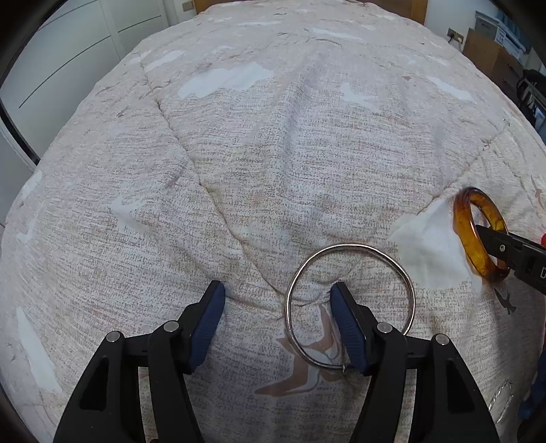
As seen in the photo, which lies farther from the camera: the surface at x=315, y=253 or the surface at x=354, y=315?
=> surface at x=315, y=253
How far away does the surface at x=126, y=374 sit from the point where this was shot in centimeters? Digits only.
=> 4
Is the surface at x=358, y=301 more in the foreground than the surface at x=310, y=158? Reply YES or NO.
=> YES
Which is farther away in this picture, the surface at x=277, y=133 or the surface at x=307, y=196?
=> surface at x=277, y=133
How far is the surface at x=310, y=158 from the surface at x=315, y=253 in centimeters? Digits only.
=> 6
